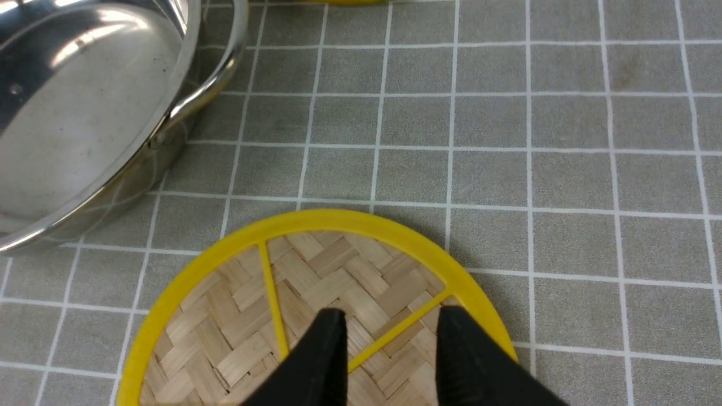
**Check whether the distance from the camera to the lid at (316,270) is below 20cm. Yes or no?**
No.

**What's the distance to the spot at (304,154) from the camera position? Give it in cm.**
About 34.7cm from the camera.

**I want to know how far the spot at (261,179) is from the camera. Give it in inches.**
Maybe 13.6in.

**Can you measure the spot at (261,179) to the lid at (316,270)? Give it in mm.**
~86mm

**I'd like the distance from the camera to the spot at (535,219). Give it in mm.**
Approximately 308mm.

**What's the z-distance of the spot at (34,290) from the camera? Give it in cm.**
It's 34.3cm away.

